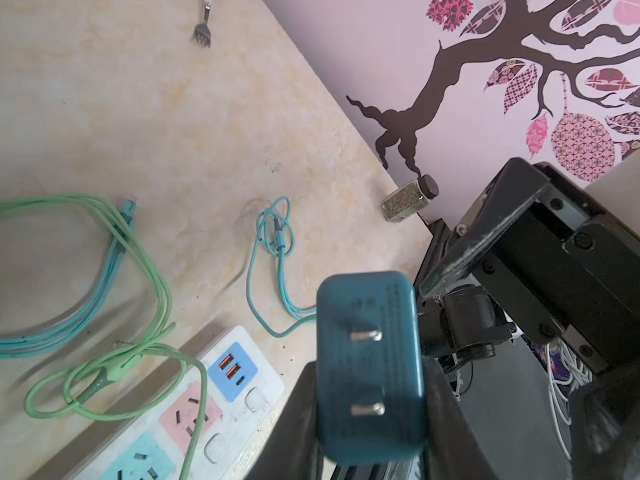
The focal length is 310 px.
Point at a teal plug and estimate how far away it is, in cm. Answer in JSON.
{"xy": [369, 352], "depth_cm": 7.9}
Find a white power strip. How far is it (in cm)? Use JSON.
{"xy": [135, 465], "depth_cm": 21.4}
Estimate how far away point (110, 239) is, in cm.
28.7
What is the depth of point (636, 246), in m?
0.135
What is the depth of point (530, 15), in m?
0.547
